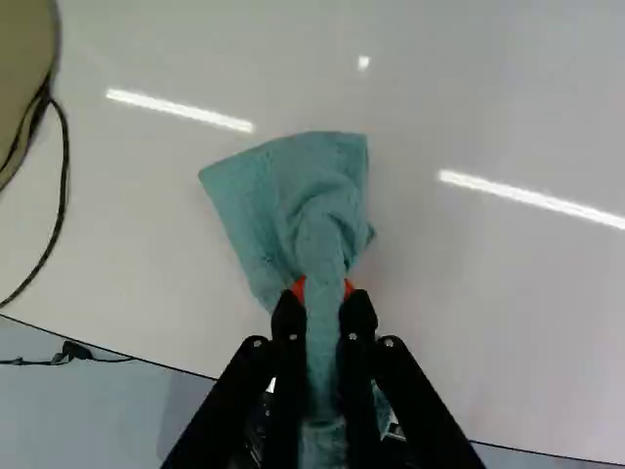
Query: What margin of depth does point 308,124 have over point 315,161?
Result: Behind point 315,161, at a greater camera distance, sits point 308,124, by 4.0 cm.
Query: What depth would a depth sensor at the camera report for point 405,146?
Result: In this image, the depth of point 405,146 is roughly 21.1 cm.
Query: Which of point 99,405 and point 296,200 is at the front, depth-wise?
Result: Comparing how far point 99,405 and point 296,200 are from the camera, the nearer is point 296,200.
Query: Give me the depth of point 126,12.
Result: The distance from the camera to point 126,12 is 22.5 cm.
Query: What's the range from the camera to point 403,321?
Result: The depth at point 403,321 is 20.5 cm.
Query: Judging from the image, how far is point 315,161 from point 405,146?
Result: Taking depth into account, point 315,161 and point 405,146 are 9.3 cm apart.
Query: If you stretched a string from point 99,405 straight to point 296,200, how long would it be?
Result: The straight-line distance between point 99,405 and point 296,200 is 147.7 cm.
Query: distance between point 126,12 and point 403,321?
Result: The Euclidean distance from point 126,12 to point 403,321 measures 41.1 cm.
